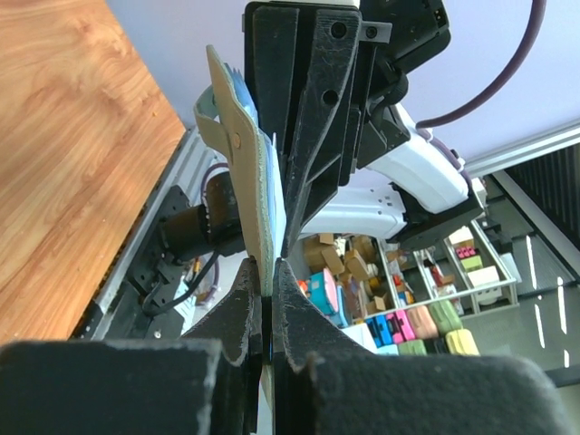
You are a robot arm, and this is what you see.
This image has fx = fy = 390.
In this picture, how far from the camera is pixel (497, 56)? Tell me briefly.

Close to 0.666 meters.

how far apart pixel (497, 56) and pixel (416, 130)
Tell me briefly.

roughly 0.394 meters

what depth is pixel (185, 305) at
Tell me briefly.

Its depth is about 0.492 meters.

Checking: how far is pixel (402, 303) from my camera right now? Tell me briefly.

About 4.432 meters.

Identify the one closer to the camera: pixel (467, 297) or pixel (416, 130). Tell me briefly.

Closer: pixel (416, 130)

closest to cam between pixel (527, 340) and pixel (27, 74)? Tell me briefly.

Pixel (27, 74) is closest.

